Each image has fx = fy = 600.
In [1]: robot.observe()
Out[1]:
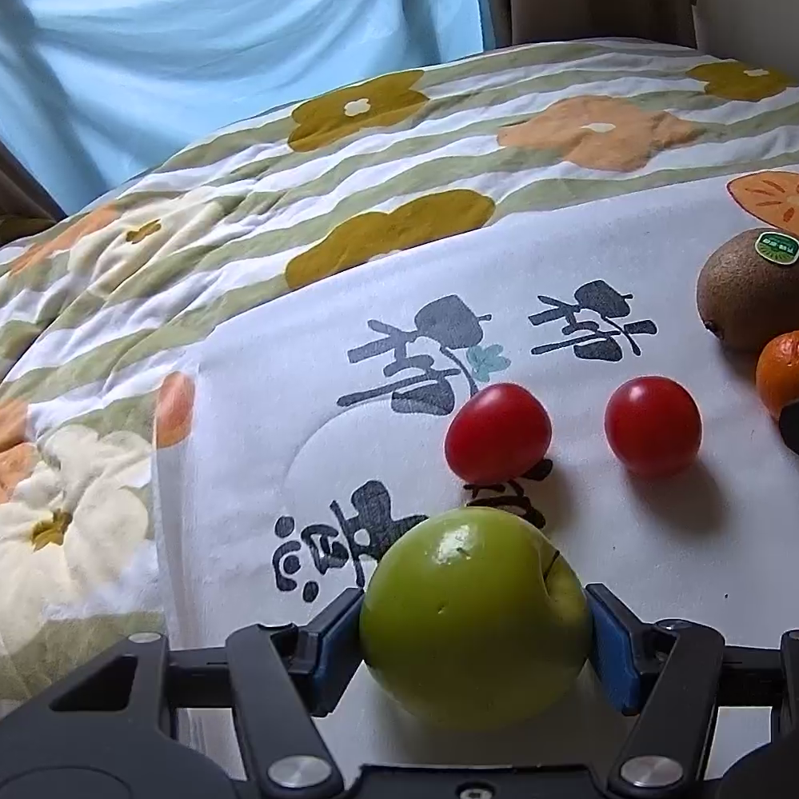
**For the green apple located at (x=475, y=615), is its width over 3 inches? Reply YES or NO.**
NO

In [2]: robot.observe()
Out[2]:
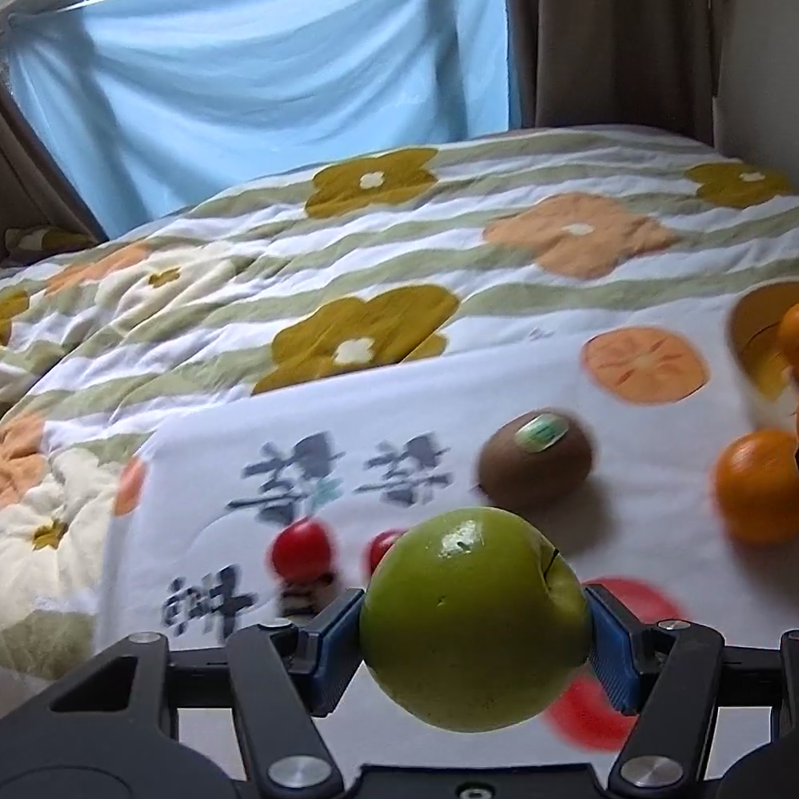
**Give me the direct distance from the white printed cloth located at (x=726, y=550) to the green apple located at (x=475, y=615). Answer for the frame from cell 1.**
3.8 inches

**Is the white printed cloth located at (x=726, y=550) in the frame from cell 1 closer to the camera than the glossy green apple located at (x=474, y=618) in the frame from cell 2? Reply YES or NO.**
NO

